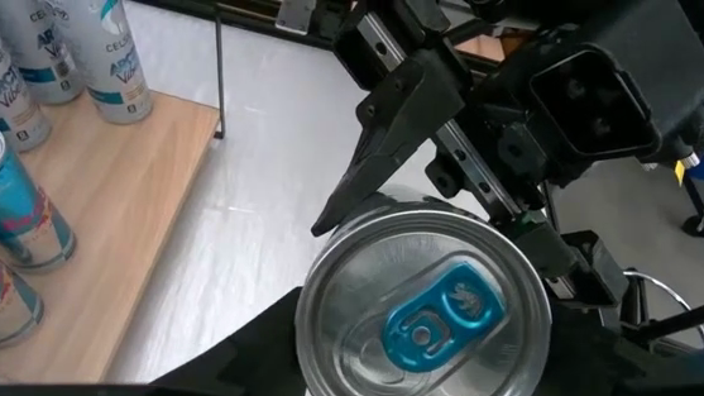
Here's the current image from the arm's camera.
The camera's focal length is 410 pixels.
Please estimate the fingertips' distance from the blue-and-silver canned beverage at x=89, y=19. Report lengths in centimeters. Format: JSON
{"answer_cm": 38.1}

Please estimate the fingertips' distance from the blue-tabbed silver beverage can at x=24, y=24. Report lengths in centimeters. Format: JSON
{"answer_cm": 44.5}

